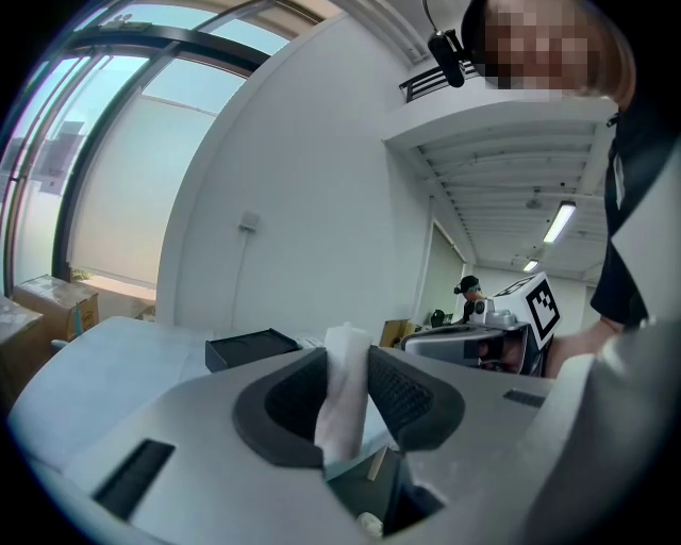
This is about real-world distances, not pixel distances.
The segment joining pixel (237, 205) and pixel (422, 251) has a length of 2.02 m.
Relative to the camera, pixel (399, 213) sits at a depth of 1.52 m.
Of pixel (237, 205) and pixel (269, 280), the more distant from the viewpoint is pixel (269, 280).
Pixel (263, 352) has a depth from the camera of 0.40 m.
As far as I can tell, pixel (422, 251) is 1.96 m from the camera.
